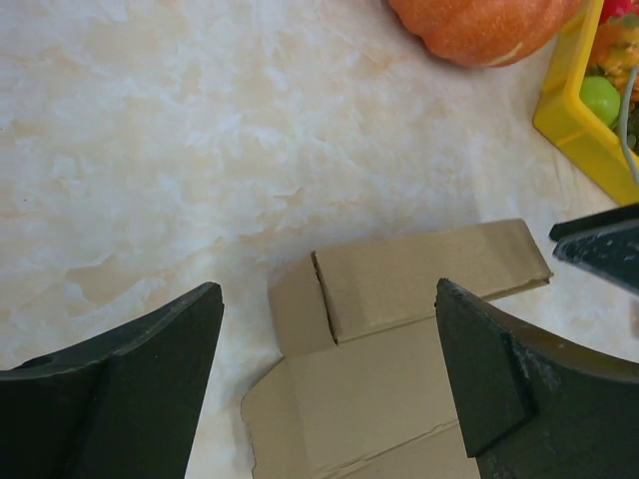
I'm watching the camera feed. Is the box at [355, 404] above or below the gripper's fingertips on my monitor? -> The box at [355, 404] appears below the gripper's fingertips in the image.
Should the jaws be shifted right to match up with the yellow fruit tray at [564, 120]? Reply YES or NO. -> YES
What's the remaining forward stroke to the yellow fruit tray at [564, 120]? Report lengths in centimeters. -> 30.7cm forward.
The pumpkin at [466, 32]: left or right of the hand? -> Right, as far as I can tell.
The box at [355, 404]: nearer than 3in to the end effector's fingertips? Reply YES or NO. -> NO
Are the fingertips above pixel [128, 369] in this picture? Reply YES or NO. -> YES.
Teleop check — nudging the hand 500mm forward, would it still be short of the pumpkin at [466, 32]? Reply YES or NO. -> NO
